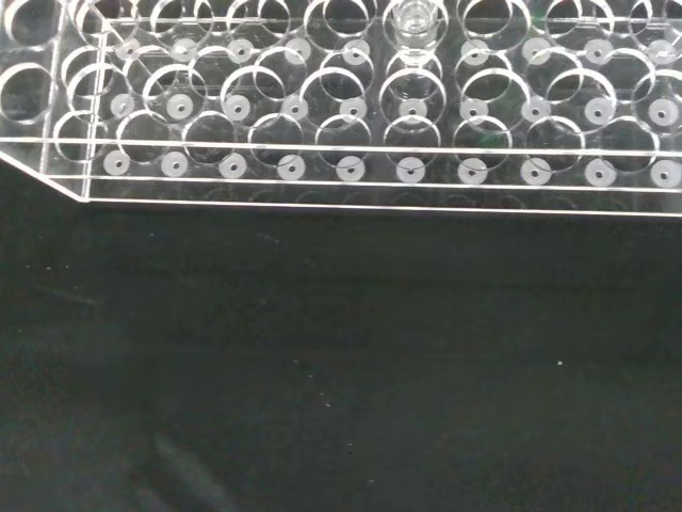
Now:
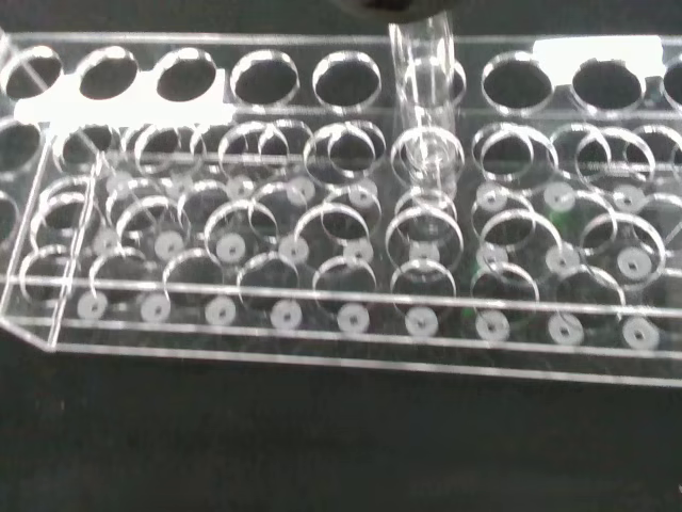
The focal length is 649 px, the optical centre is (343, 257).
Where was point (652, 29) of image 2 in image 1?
out of view
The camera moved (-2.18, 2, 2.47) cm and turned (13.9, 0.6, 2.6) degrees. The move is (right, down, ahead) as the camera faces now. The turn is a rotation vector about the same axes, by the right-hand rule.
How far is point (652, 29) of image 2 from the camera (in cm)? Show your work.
Same point in image 1: out of view, so can't triangulate
Estimated depth ≈ 27.4 cm
